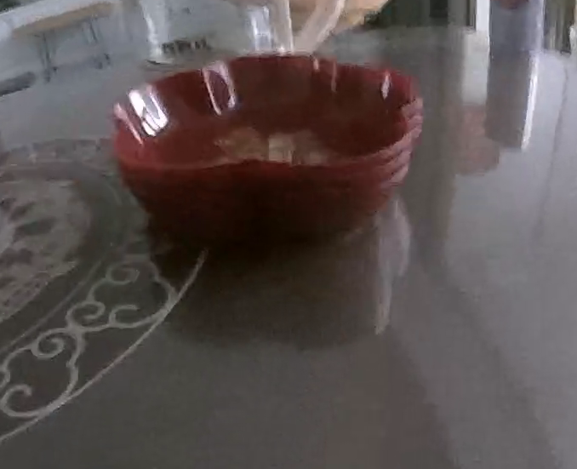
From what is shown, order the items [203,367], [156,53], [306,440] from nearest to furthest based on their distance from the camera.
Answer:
[306,440], [203,367], [156,53]

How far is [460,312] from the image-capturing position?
23.0 cm

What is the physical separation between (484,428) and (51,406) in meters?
0.172

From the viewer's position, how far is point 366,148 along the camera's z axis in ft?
1.019

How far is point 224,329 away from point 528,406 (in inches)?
5.26

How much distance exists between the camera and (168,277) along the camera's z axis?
0.837ft

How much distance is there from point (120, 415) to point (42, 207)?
0.192 metres

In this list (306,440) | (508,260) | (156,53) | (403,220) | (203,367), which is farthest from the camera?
(156,53)

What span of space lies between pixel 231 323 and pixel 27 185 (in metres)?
0.221

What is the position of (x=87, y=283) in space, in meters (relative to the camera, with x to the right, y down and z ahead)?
(-0.102, 0.023, 0.253)

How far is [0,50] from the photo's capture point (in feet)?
8.003

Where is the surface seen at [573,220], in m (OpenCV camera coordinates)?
(0.179, -0.018, 0.296)

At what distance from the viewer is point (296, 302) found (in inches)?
9.35

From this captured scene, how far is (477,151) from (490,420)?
231mm

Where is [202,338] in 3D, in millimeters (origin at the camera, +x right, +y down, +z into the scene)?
(-37, 44, 219)

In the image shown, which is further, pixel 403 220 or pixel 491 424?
pixel 403 220

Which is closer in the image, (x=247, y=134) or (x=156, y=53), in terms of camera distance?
(x=247, y=134)

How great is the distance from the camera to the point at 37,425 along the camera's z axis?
180 mm

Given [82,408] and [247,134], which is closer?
[82,408]

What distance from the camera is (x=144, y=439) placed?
177mm

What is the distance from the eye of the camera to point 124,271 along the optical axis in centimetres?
26.1

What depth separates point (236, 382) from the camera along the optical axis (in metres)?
0.199

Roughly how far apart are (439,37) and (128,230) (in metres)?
0.515
